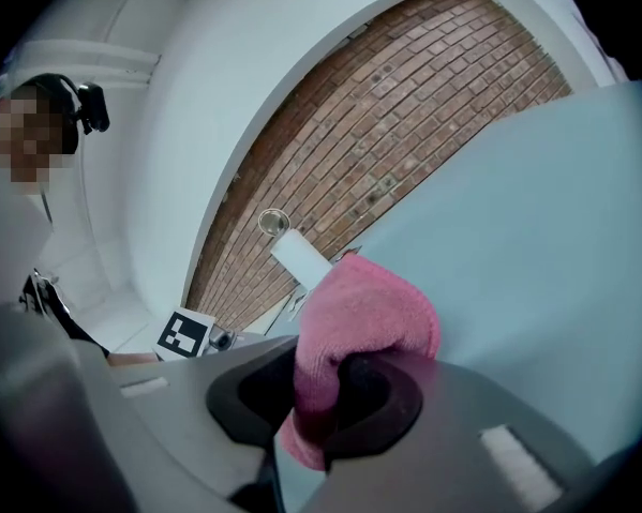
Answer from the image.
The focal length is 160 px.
range to the spot at (413, 234): 320 mm
farthest of the spot at (240, 272) and the bunched pink cloth located at (371, 308): the spot at (240, 272)
the spot at (393, 346) z-depth: 74 mm
range to the spot at (200, 223): 820 mm
the spot at (364, 109) camera depth: 504 mm
